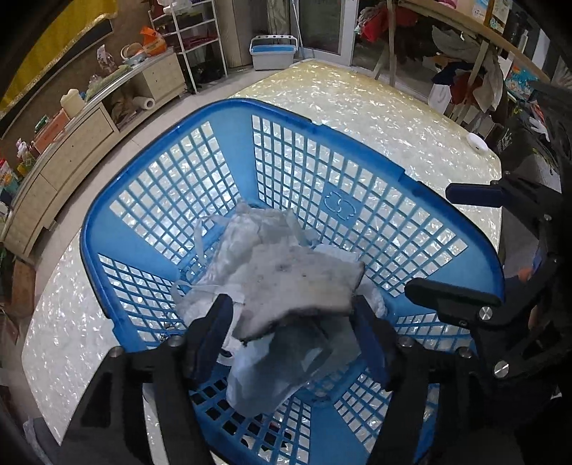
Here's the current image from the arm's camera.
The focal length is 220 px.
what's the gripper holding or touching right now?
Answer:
crumpled greyish fabric, it looks like
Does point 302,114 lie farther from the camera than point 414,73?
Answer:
No.
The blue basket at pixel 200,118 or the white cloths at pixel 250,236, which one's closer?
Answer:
The blue basket.
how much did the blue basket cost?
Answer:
can't tell from a photo
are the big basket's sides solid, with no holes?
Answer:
no, they're perforated
